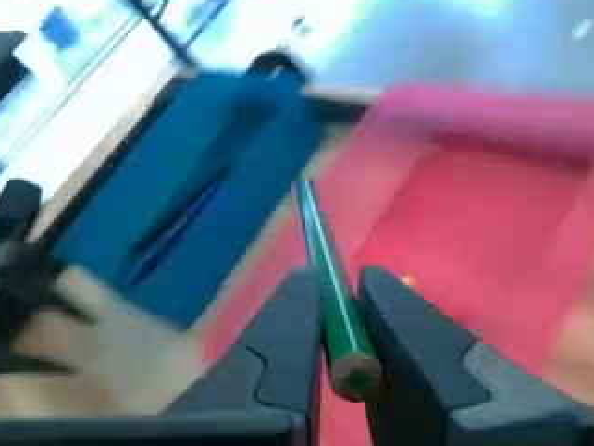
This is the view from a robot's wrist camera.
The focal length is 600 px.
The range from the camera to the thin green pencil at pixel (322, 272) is 10.5 centimetres.
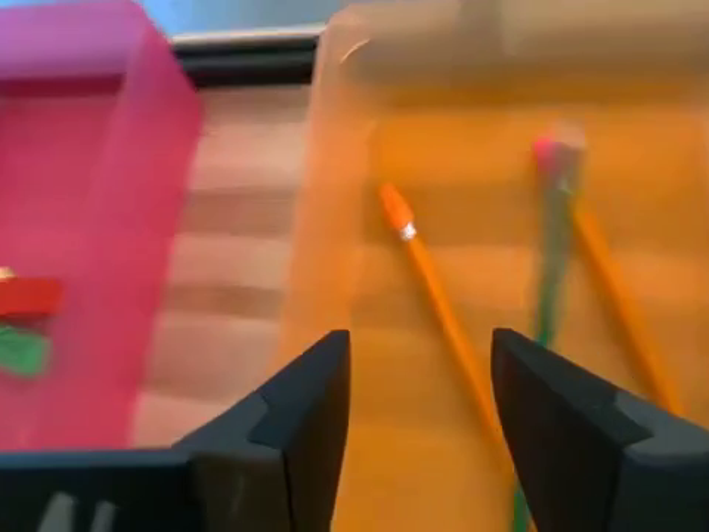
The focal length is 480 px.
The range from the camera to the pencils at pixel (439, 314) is 22.4 centimetres.
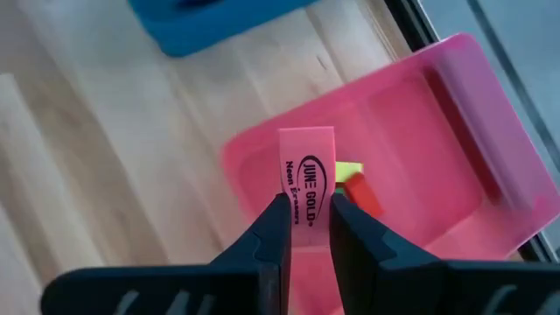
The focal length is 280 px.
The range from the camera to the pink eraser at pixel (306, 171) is 10.2 centimetres.
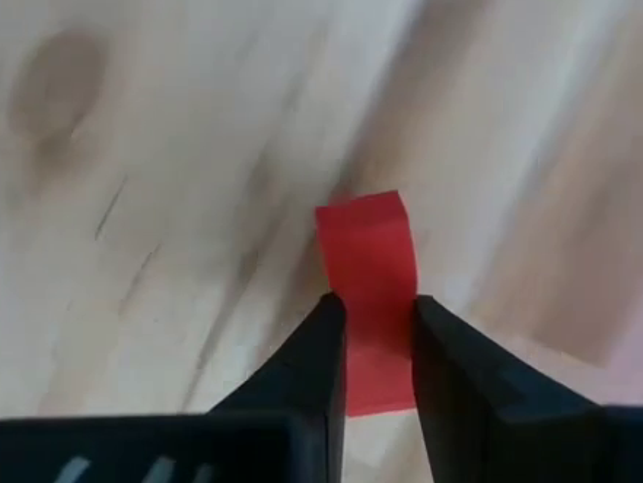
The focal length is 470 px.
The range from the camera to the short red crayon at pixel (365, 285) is 10.0 centimetres.
